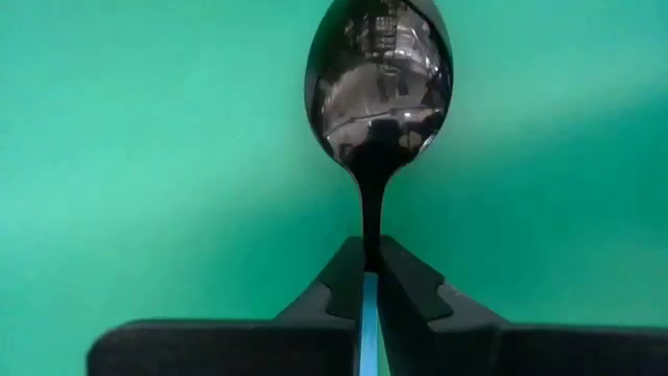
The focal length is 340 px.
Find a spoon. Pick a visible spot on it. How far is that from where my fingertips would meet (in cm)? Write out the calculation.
Where the fingertips would meet: pixel (368, 247), depth ≈ 10.9 cm
Spoon: pixel (379, 68), depth ≈ 8.4 cm
Forward = object depth - fingertip depth = 8.4 - 10.9 = -2.5 cm
Right of the fingertips ≈ 0.0 cm
Down from the fingertips ≈ -4.9 cm
Straight-line distance = √(forward² + right² + down²) = √((-2.5)² + 0.0² + (-4.9)²) = 5.5 cm
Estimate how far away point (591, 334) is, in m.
0.034
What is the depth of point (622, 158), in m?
0.098
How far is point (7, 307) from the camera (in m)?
0.124
